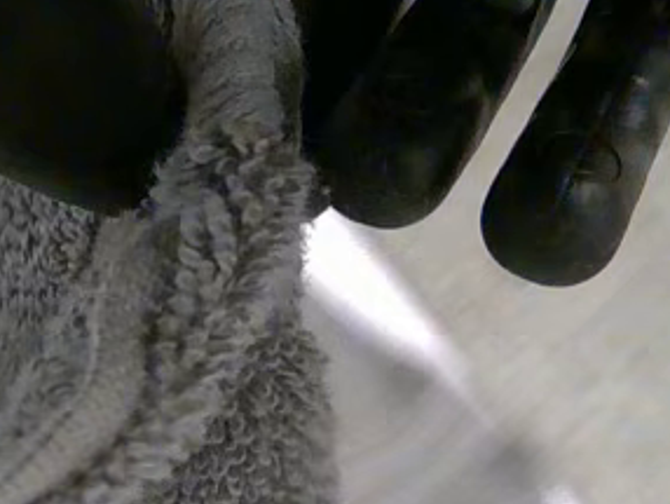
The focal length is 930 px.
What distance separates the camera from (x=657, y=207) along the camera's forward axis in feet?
1.77

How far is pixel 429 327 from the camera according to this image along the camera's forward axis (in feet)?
1.90

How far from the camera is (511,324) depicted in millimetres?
569

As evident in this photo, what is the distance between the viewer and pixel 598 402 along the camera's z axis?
54.9 cm

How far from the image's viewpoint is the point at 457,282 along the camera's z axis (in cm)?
58.1

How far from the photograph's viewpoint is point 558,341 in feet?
1.83

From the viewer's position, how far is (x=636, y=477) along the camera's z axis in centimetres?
54.1

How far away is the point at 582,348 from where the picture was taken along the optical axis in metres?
0.55
